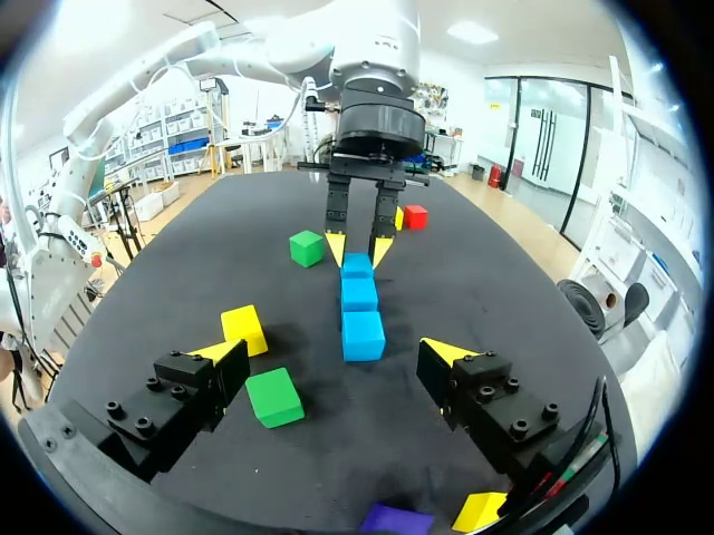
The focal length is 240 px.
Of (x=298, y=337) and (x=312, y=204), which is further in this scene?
(x=312, y=204)

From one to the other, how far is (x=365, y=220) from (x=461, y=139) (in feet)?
15.399

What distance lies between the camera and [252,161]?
370.6 cm

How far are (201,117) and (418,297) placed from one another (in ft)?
15.420

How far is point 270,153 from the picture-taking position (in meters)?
2.737

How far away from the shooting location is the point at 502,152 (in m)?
3.458

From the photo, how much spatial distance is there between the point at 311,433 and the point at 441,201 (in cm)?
51.2

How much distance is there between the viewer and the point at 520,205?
2.992 metres

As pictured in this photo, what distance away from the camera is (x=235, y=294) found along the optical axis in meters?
0.236

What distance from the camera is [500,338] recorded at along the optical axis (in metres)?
0.193

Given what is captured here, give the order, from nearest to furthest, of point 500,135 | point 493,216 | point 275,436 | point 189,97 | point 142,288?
point 275,436
point 142,288
point 493,216
point 189,97
point 500,135

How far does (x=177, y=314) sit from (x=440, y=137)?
4.798m

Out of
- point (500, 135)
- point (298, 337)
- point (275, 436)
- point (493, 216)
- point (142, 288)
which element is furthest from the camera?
point (500, 135)

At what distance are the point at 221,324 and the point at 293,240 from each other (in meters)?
0.128

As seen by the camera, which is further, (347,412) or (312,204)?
(312,204)

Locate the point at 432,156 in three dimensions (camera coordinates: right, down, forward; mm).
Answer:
(1678, -1901, 3839)

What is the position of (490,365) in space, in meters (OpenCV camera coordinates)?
(0.049, 0.035, 0.061)

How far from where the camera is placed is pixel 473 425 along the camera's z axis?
0.049 meters

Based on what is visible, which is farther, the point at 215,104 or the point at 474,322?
the point at 215,104

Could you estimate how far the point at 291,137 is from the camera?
363.9 cm

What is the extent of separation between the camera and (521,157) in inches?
121.18

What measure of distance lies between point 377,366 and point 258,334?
98mm

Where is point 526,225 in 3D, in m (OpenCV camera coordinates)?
(2.404, -0.437, 2.358)
